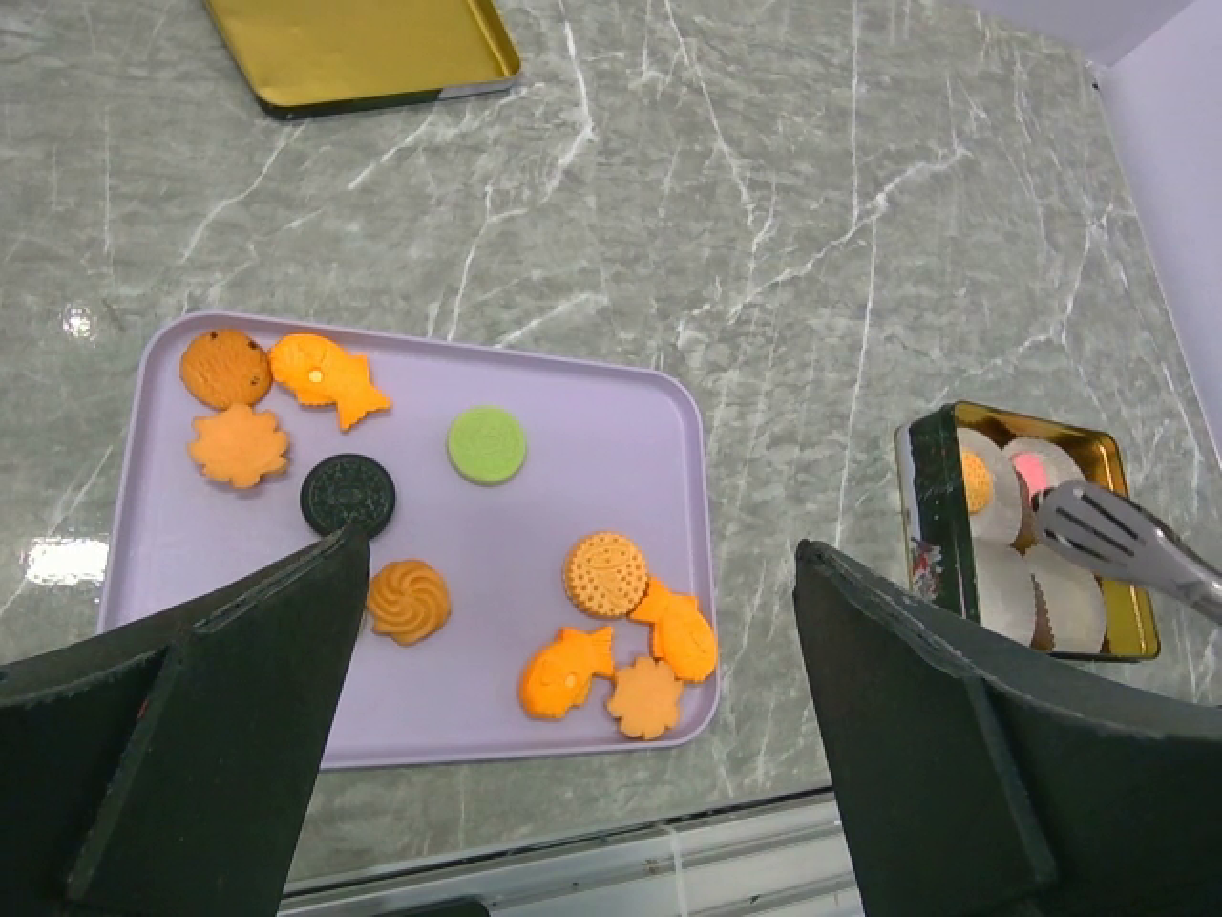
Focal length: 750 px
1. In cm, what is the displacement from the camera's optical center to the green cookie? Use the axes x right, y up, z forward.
(-6.8, 1.1, 41.7)
